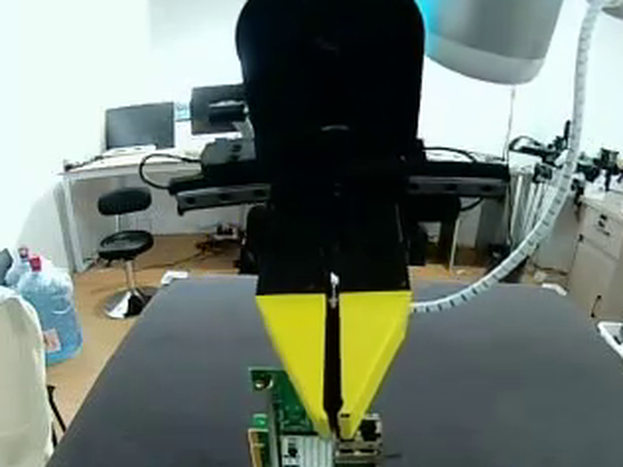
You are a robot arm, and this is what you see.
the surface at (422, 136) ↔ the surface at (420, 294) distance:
243 cm
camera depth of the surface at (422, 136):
283 cm
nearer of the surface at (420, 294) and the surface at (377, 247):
the surface at (377, 247)
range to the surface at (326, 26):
14 cm
